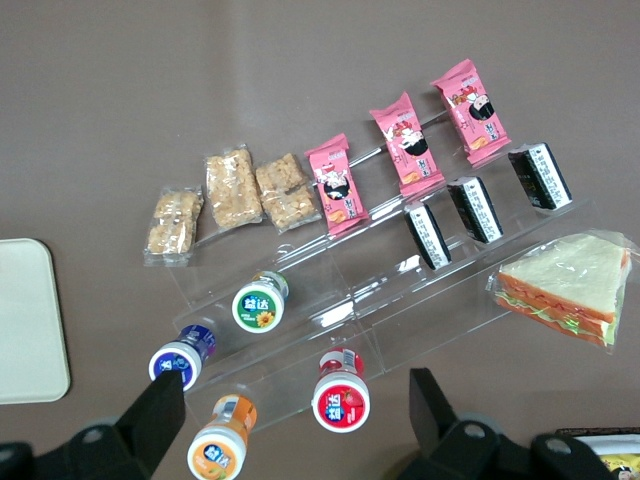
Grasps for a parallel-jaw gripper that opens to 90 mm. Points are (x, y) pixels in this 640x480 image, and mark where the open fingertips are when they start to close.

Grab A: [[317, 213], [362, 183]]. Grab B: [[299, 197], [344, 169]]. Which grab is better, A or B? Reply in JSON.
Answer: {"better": "A", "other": "finger_hits_object"}

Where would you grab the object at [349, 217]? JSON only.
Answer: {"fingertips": [[315, 205], [361, 180]]}

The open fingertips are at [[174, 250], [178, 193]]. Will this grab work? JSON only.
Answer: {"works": false, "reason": "finger_hits_object"}

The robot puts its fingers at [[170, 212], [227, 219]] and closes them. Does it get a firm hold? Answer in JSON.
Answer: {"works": false, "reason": "finger_hits_object"}

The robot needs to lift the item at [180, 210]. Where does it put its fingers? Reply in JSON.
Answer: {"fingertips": [[147, 223], [204, 230]]}

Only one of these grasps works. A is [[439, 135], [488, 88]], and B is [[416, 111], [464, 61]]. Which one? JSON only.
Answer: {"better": "A", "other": "off_balance"}

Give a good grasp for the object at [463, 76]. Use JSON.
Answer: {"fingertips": [[435, 126], [500, 113]]}

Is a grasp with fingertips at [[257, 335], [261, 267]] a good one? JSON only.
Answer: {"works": true}

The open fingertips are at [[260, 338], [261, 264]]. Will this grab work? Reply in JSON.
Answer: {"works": true}

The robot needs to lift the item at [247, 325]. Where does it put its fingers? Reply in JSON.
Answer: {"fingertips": [[236, 282], [289, 320]]}

